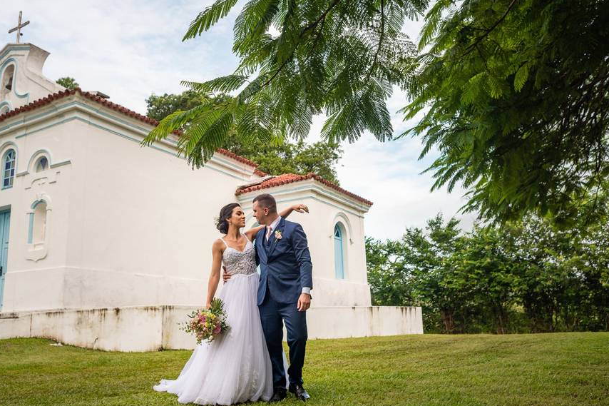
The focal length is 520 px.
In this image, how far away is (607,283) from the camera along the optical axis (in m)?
19.4

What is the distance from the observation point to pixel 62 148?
40.8 feet

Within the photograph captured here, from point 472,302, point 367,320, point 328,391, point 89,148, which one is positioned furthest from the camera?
point 472,302

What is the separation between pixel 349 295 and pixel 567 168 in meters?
10.9

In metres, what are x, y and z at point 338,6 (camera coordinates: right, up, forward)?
(0.21, 1.20, 3.18)

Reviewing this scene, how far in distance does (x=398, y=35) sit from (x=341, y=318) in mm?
12151

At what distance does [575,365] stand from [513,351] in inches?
75.9

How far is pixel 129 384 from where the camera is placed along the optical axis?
5705mm

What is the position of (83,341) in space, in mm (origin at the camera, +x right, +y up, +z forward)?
(-4436, -2780, 10299)

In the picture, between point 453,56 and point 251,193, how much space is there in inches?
533

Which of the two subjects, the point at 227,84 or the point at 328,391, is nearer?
the point at 227,84

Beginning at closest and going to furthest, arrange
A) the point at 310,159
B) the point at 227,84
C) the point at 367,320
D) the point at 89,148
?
the point at 227,84, the point at 89,148, the point at 367,320, the point at 310,159

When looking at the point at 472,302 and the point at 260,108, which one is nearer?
the point at 260,108

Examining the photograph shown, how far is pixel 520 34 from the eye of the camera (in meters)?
3.86

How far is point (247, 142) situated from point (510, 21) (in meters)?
2.11

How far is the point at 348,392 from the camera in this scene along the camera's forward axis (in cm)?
501

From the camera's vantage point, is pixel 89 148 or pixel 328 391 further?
pixel 89 148

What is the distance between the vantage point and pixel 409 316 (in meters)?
17.8

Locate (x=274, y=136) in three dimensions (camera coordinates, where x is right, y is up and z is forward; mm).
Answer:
(-197, 439, 3425)

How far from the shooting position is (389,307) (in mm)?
16970

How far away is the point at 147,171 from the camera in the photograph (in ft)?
46.3

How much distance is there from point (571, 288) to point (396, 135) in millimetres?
19600

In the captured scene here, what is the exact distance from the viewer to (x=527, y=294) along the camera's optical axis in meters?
21.6
